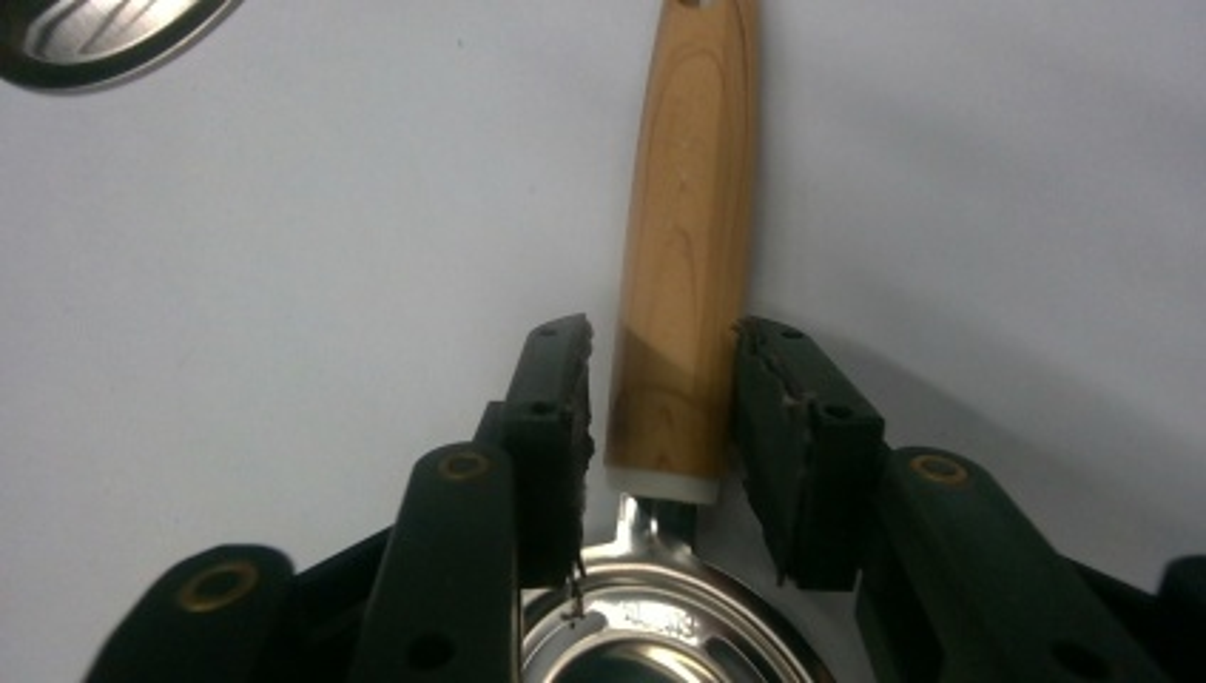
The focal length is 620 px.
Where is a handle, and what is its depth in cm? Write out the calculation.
Location: (689, 220)
Opposite edges: (626, 242), (745, 254)
Size in the image = sqrt((745 - 626)^2 + (254 - 242)^2) = 120 px
True size ≈ 2.2 cm
Depth = focal length * true size / size in the image = 620 * 2.2 / 120 = 11.4 cm
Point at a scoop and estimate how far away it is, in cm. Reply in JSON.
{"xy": [658, 618], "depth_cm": 9.3}
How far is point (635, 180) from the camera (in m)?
0.121
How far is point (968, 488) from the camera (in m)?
0.064
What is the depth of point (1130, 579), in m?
0.098
